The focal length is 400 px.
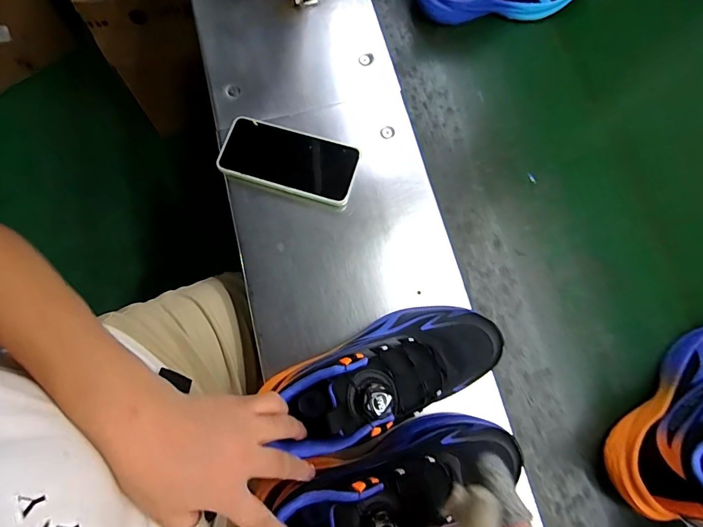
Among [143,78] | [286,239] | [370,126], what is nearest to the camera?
[286,239]

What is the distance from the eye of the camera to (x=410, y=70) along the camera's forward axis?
21.46 inches

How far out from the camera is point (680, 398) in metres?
0.426

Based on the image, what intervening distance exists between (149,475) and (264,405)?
0.085m

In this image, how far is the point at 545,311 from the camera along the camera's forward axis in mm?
484

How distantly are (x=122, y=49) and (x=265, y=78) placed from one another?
63.1 centimetres

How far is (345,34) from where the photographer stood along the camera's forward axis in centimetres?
53.2

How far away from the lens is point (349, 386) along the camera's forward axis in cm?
31.3

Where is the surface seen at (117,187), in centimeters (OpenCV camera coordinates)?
(-69.4, -22.7, 109.8)

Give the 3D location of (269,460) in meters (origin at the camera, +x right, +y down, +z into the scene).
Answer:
(-0.059, 0.139, 0.275)

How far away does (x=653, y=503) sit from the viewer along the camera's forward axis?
1.319ft

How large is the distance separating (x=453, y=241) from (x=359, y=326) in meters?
0.163

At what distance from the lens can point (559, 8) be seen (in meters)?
0.573

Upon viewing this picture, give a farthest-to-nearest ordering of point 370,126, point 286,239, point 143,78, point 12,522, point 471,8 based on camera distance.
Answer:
point 143,78 → point 471,8 → point 370,126 → point 286,239 → point 12,522

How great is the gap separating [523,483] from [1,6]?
1576 millimetres

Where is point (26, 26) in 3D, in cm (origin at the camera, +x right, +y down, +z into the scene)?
(-95.9, -70.0, 106.5)

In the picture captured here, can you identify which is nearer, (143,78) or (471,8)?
(471,8)

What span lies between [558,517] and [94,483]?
440 mm

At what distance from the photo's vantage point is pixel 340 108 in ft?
1.634

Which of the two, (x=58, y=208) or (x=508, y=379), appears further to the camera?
(x=58, y=208)

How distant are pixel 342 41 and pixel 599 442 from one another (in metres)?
0.562

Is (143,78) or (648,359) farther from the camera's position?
(143,78)

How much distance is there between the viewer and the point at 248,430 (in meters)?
0.267
